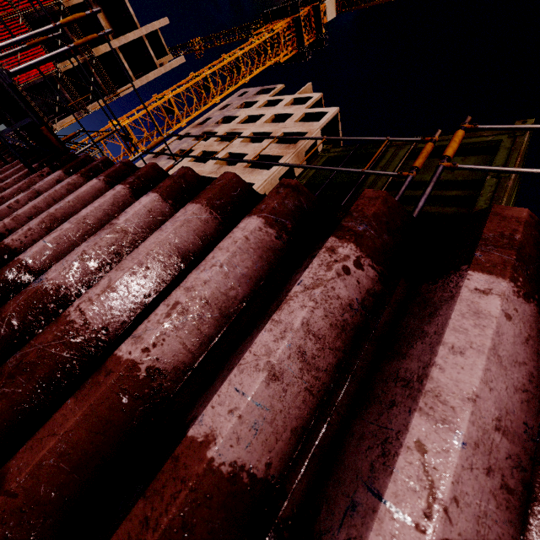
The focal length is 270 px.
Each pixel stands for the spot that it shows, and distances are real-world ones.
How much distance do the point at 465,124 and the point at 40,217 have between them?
3.42 meters

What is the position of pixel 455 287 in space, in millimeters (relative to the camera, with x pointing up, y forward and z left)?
(-56, 873, -599)

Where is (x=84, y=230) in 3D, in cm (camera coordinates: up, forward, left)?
(30, 204, 140)

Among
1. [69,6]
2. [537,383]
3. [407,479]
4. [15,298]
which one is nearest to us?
[407,479]

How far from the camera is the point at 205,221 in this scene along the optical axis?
165cm

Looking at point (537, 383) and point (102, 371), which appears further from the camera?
point (102, 371)

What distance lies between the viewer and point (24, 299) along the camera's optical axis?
153 centimetres

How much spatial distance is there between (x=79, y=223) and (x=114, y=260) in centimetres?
61

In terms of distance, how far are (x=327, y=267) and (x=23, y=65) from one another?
4225 mm

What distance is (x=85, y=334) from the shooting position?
129 centimetres

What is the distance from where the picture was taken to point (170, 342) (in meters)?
1.09

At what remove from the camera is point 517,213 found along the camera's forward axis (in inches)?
38.1

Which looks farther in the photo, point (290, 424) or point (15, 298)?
point (15, 298)

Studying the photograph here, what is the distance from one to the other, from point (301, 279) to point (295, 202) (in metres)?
0.60

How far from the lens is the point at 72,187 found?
2.74 m

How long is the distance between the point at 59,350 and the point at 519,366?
1730 millimetres

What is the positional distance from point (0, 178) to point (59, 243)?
305 centimetres

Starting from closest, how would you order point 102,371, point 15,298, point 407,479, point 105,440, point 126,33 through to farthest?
point 407,479 → point 105,440 → point 102,371 → point 15,298 → point 126,33

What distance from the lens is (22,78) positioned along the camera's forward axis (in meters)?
24.3

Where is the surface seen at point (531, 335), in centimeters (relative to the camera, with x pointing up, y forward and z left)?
(-19, 79, -76)

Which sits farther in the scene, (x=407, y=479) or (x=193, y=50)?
(x=193, y=50)

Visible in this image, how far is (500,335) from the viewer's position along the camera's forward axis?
0.75m

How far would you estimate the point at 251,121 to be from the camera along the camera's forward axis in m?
32.9
